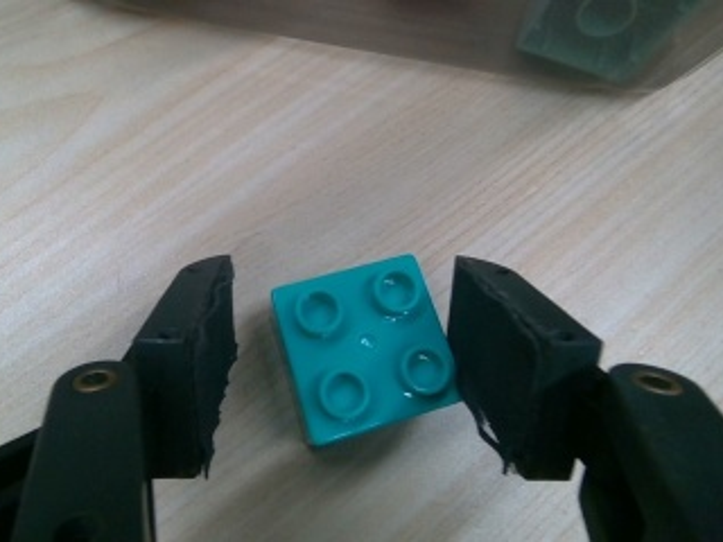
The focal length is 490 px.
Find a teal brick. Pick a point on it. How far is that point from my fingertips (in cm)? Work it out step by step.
Where the fingertips would meet: pixel (342, 304), depth ≈ 11.4 cm
Teal brick: pixel (364, 348), depth ≈ 10.0 cm
Forward = object depth − fingertip depth = 10.0 − 11.4 = -1.4 cm
Right of the fingertips ≈ 0.4 cm
Down from the fingertips ≈ 0.8 cm
Distance = √(forward² + right² + down²) = √((-1.4)² + 0.4² + 0.8²) = 1.7 cm
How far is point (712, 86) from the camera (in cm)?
15.0
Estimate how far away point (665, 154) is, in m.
0.14
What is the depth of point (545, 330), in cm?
7.0
